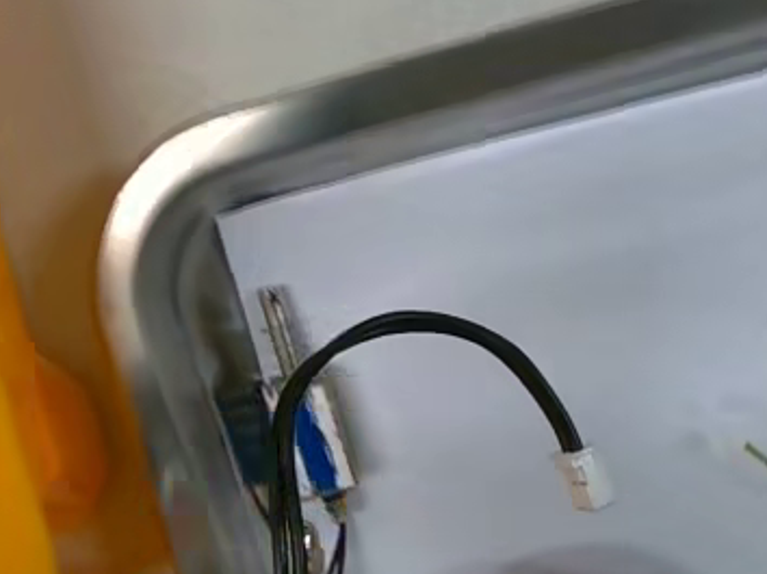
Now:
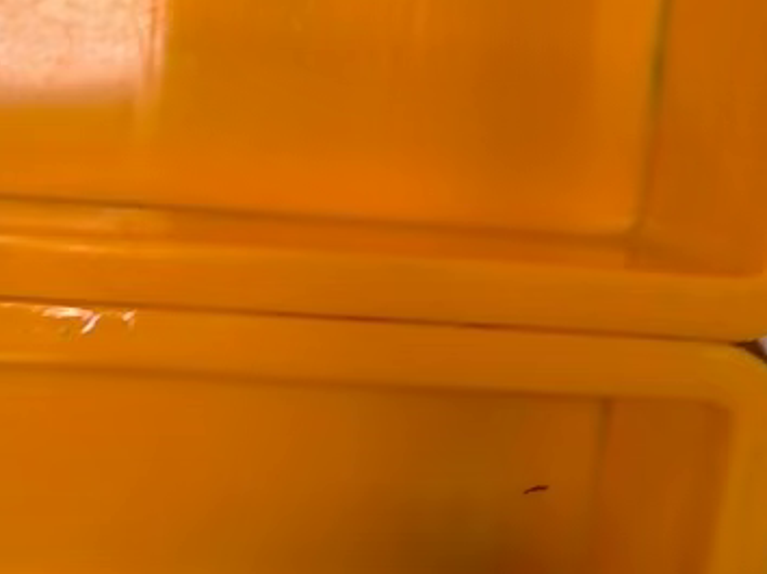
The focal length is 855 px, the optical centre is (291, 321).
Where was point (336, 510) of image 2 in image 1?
out of view
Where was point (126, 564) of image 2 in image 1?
out of view
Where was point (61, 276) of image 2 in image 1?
out of view
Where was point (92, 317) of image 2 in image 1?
out of view
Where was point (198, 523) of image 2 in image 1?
out of view
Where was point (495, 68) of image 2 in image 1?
out of view
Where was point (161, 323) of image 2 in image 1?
out of view
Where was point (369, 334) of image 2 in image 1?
out of view
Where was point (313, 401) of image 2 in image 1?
out of view
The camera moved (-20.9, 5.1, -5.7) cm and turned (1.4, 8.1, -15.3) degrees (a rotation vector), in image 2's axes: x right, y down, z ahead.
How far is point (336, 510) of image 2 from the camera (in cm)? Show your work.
Same point in image 1: out of view, so can't triangulate
Depth ≈ 27.6 cm
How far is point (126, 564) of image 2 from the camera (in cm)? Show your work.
Same point in image 1: out of view, so can't triangulate
Depth ≈ 27.4 cm
